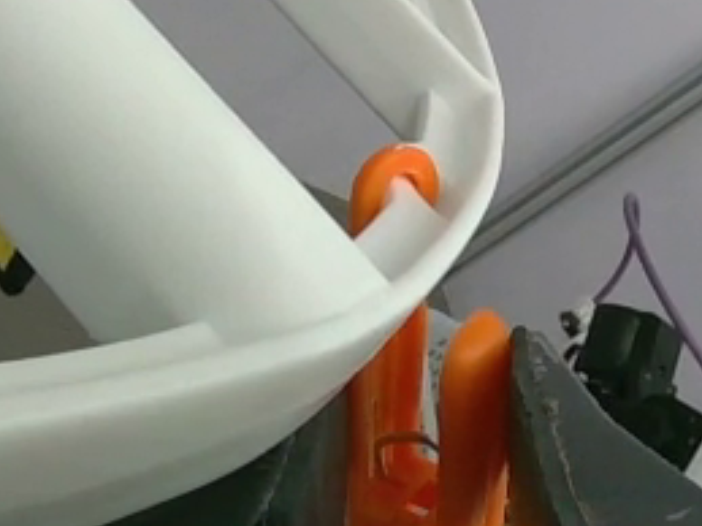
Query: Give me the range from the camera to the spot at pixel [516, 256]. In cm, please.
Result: 116.7 cm or so.
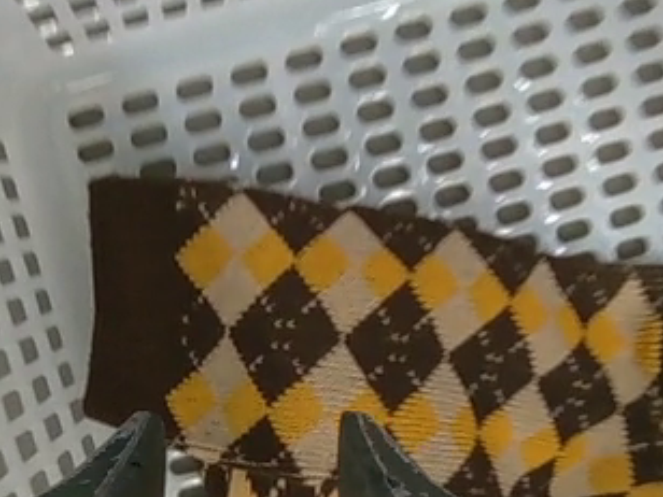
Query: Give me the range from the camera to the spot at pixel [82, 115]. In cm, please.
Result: 23.7 cm or so.
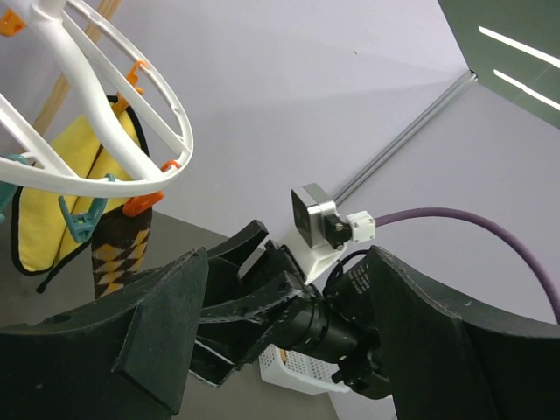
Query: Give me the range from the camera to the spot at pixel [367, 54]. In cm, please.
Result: 94.5 cm or so.
